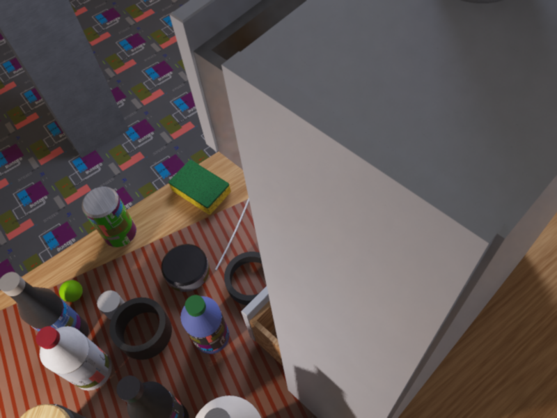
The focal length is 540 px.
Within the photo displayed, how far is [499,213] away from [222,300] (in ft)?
2.626

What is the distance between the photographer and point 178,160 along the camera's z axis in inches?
91.41

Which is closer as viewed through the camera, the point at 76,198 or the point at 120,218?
the point at 120,218

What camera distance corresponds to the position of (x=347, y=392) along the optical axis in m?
0.583

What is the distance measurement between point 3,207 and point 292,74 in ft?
7.526

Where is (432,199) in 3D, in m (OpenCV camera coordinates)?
(0.064, -0.004, 0.226)

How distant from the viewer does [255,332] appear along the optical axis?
0.872 m

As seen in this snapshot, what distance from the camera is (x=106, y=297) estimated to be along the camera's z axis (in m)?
0.952

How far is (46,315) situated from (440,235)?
29.50 inches

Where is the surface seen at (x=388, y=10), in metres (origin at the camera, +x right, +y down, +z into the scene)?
(0.059, -0.106, 0.288)

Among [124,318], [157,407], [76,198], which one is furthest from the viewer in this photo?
[76,198]

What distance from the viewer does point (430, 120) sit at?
0.248m

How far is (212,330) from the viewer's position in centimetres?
84.8

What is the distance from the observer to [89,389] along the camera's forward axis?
0.905m

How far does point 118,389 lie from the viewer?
68.0 centimetres

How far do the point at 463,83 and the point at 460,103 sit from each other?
0.013m

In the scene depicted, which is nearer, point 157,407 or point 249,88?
point 249,88
